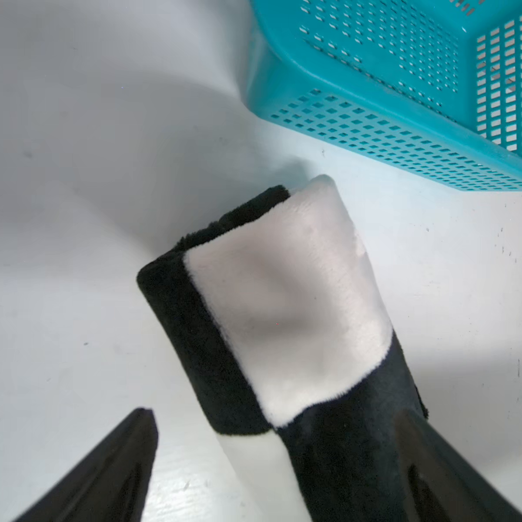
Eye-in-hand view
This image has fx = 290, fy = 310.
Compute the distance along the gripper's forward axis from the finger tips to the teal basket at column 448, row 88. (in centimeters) 33.1 cm from the fingertips.
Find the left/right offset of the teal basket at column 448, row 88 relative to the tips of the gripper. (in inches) Roughly 8.0 in to the right.
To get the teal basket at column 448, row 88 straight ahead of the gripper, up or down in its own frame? The gripper should go up.
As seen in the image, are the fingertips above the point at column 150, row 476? Yes.
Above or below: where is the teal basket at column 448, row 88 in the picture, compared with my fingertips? In the picture, the teal basket at column 448, row 88 is above the fingertips.
